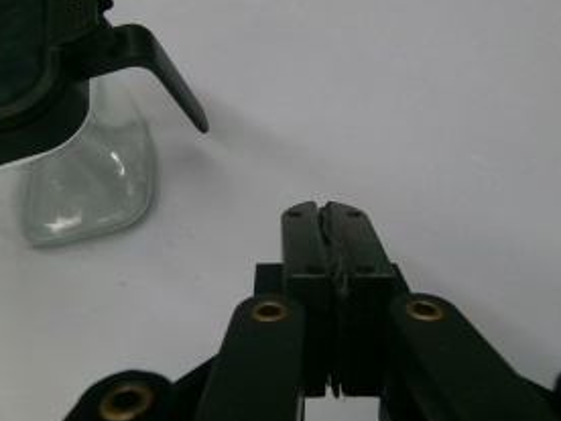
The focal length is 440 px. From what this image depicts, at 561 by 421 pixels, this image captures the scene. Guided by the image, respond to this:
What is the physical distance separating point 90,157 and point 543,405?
0.757 feet

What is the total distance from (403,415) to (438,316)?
0.016m

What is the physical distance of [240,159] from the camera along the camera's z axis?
22.0 cm

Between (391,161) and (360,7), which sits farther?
(360,7)

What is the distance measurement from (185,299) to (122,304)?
0.028 m

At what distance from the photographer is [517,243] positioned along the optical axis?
0.599 ft

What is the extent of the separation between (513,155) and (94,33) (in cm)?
18.2

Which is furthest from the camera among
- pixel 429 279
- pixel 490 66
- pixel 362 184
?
pixel 490 66

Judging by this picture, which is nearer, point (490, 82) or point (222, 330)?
point (222, 330)

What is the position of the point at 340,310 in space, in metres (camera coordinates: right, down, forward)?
(0.011, 0.018, 0.078)

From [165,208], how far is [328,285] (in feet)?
0.493

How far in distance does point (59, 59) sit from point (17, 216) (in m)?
0.113

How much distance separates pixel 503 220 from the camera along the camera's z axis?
0.617 feet

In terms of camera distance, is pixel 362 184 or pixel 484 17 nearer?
pixel 362 184

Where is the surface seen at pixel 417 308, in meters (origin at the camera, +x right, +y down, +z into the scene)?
(0.022, 0.016, 0.071)

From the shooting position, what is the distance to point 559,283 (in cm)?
17.3

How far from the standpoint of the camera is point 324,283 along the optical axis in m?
0.078

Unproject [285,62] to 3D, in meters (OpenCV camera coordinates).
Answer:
(0.003, -0.083, 0.248)

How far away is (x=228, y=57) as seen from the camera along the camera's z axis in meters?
0.255

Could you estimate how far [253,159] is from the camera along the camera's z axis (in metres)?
0.219

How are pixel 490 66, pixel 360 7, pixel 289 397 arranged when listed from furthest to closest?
pixel 360 7 → pixel 490 66 → pixel 289 397

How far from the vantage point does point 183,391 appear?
6.1 centimetres

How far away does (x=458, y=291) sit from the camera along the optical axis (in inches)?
6.94
